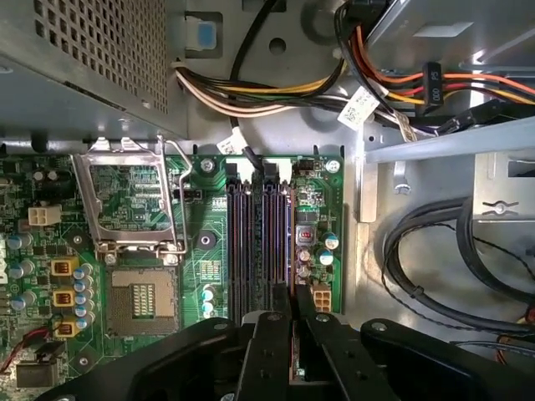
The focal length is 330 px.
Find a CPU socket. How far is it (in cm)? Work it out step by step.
Pixel: (142, 296)
Opposite edges: (106, 302), (176, 302)
Apparent size = 176 − 106 = 70 px
Physical size ≈ 4.1 cm
Distance = focal length × physical size ÷ apparent size = 330 × 4.1 ÷ 70 = 19.3 cm
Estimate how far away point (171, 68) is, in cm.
16.4
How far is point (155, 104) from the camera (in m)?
0.139
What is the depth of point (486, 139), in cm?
8.8
